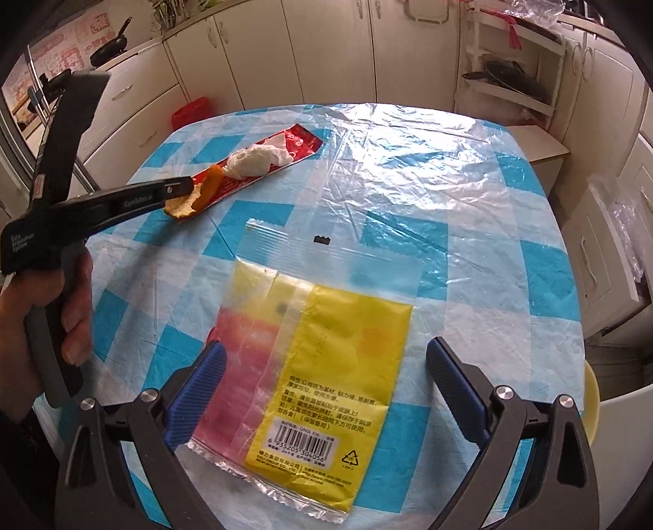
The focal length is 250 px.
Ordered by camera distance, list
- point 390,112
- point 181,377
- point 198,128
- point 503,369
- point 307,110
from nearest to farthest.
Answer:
point 181,377
point 503,369
point 390,112
point 307,110
point 198,128

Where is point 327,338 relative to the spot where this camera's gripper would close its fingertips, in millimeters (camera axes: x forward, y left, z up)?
(-9, 1, 4)

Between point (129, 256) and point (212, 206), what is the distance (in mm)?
100

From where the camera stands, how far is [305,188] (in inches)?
7.38

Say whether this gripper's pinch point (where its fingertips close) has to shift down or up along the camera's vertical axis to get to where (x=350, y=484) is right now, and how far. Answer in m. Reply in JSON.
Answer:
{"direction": "down", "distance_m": 0.059}

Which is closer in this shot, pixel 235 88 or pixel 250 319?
pixel 250 319

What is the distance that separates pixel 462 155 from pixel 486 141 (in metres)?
0.053

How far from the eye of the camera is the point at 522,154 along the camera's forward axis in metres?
0.181

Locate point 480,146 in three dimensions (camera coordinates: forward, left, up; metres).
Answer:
(0.191, -0.153, 0.127)

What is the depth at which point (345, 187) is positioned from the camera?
0.595 feet

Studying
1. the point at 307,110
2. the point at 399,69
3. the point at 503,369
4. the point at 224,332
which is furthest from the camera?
the point at 399,69

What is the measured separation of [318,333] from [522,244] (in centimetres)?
14.7

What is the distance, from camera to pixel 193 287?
0.509ft

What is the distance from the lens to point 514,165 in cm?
17.2

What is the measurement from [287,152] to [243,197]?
5.7 cm

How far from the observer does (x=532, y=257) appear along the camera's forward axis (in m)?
0.126

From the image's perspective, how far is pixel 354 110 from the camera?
0.246 metres

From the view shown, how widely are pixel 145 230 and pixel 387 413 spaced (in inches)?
9.99

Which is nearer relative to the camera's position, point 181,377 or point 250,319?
point 181,377

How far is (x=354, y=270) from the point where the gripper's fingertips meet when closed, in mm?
44

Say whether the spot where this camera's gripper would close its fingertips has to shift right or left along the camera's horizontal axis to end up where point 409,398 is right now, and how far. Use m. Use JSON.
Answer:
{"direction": "right", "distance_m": 0.038}

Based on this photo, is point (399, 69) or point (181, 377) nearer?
point (181, 377)

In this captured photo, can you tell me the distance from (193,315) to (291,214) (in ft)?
0.320

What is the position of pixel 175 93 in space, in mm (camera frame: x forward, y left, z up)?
(977, 881, 1048)

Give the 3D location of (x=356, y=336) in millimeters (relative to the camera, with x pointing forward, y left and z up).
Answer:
(120, -14, -31)

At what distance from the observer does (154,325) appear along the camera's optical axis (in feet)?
0.470

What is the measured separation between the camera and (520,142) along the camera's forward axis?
466 mm
